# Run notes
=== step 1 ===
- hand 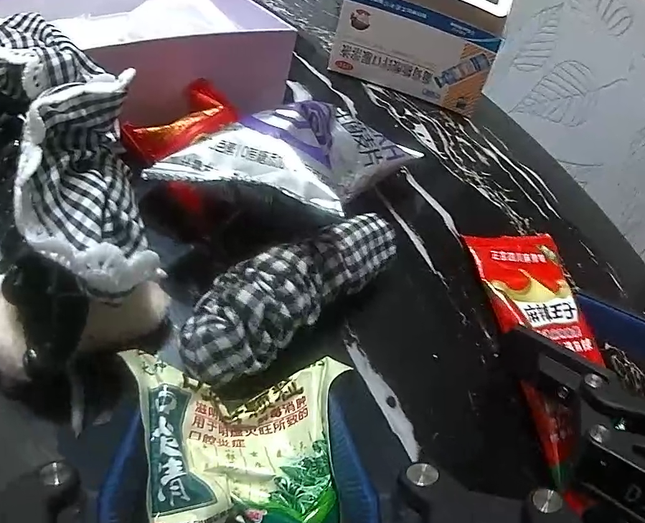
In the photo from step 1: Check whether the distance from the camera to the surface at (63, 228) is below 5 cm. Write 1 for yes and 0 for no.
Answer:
0
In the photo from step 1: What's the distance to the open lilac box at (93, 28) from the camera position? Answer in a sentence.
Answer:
The distance between the camera and the open lilac box at (93, 28) comes out to 28.4 cm.
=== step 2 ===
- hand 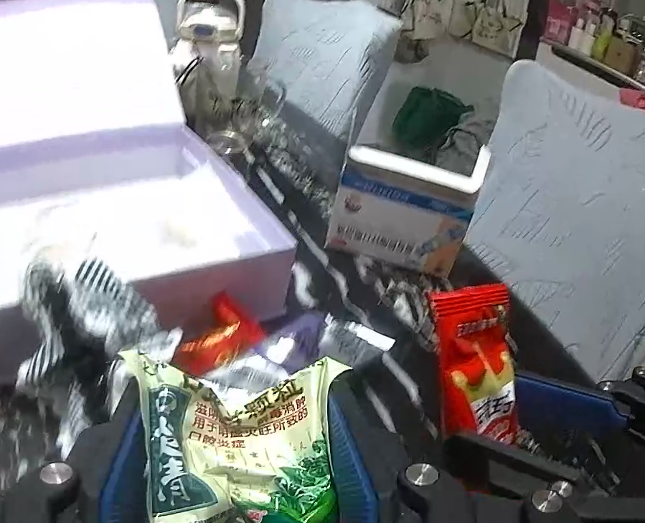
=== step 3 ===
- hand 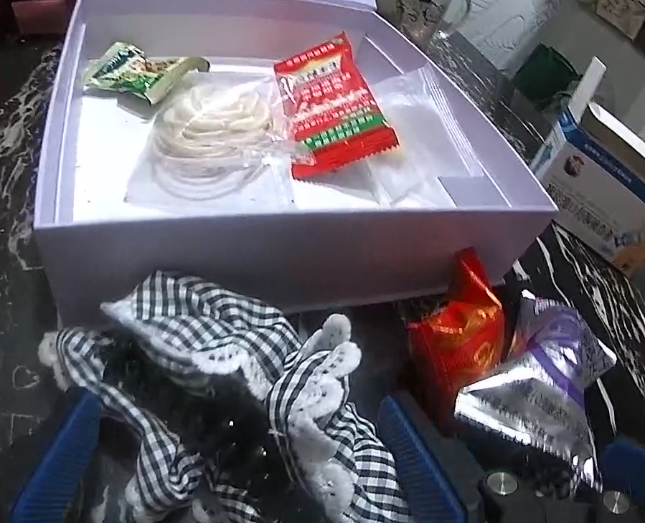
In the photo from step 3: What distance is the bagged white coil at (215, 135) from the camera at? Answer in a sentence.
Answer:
The image puts the bagged white coil at (215, 135) at a depth of 21.0 cm.
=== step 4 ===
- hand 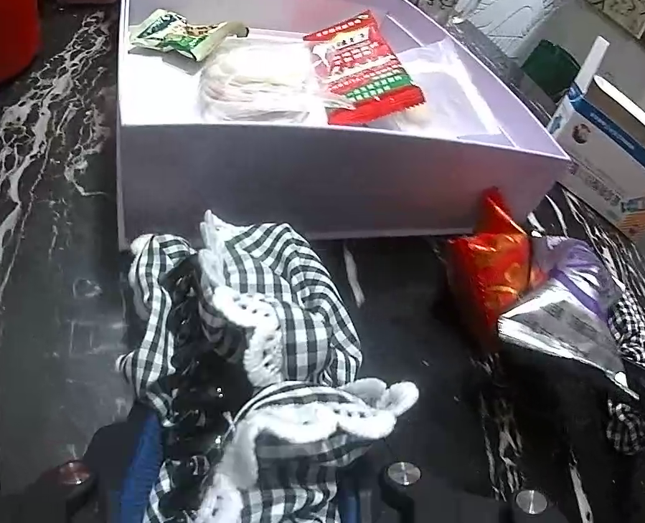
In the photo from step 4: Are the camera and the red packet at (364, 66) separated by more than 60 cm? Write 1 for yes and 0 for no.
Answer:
0
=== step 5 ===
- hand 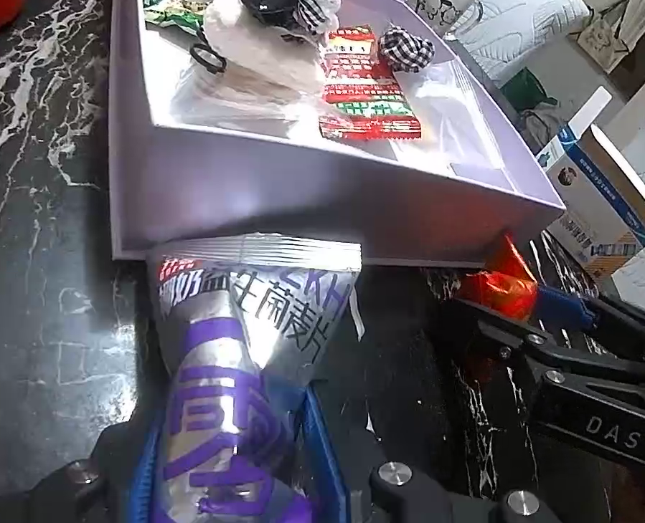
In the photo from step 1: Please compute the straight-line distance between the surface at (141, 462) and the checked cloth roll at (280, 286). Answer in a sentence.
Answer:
The estimated distance from the checked cloth roll at (280, 286) to the surface at (141, 462) is 6.2 cm.
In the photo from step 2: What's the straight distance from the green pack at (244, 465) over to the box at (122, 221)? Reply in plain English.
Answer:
Straight-line distance, the green pack at (244, 465) to the box at (122, 221): 30.4 cm.
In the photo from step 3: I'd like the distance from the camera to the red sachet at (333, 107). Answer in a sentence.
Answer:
The distance between the lens and the red sachet at (333, 107) is 24.4 cm.
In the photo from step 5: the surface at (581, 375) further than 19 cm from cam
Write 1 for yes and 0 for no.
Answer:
0
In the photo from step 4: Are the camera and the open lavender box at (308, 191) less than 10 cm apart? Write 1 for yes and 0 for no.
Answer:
0
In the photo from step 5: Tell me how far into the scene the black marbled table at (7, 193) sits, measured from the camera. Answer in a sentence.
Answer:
The black marbled table at (7, 193) lies at roughly 12.7 cm from the camera.
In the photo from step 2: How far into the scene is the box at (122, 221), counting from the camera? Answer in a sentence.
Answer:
The camera is separated from the box at (122, 221) by 35.2 cm.
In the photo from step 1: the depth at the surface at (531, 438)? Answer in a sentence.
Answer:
Seen from the camera, the surface at (531, 438) lies at a depth of 14.9 cm.
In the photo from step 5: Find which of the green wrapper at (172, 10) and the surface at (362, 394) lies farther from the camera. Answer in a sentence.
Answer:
Comparing the surface at (362, 394) and the green wrapper at (172, 10), the more distant object is the green wrapper at (172, 10).
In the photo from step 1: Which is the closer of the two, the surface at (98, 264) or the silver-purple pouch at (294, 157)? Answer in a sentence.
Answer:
Comparing the surface at (98, 264) with the silver-purple pouch at (294, 157), the nearer to the camera is the surface at (98, 264).
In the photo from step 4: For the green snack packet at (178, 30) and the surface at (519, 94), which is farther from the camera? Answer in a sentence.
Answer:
Of the green snack packet at (178, 30) and the surface at (519, 94), the one sitting further away is the surface at (519, 94).
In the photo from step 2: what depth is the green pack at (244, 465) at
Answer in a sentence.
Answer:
Along the camera's viewing axis, the green pack at (244, 465) is 10.4 cm out.
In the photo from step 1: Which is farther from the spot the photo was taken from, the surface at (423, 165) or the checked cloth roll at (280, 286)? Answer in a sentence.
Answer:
Of the pair the surface at (423, 165) and the checked cloth roll at (280, 286), the one farther out is the surface at (423, 165).
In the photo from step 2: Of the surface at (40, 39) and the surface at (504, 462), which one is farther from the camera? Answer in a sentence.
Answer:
Comparing the surface at (504, 462) with the surface at (40, 39), the object at greater depth is the surface at (40, 39).
